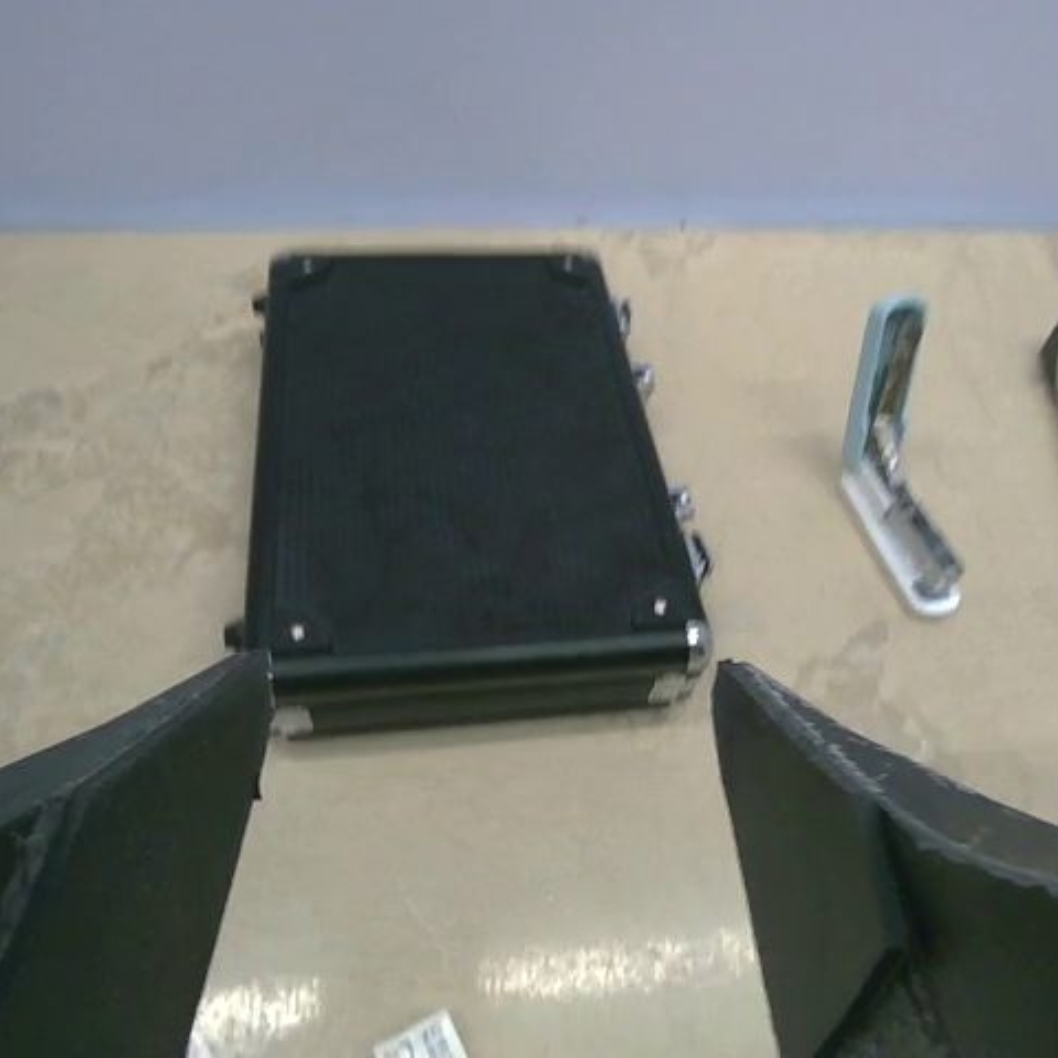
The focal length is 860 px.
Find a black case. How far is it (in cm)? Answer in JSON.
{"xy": [468, 545], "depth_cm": 39.6}
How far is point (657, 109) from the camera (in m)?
0.63
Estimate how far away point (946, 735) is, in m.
0.43
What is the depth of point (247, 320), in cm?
56.8
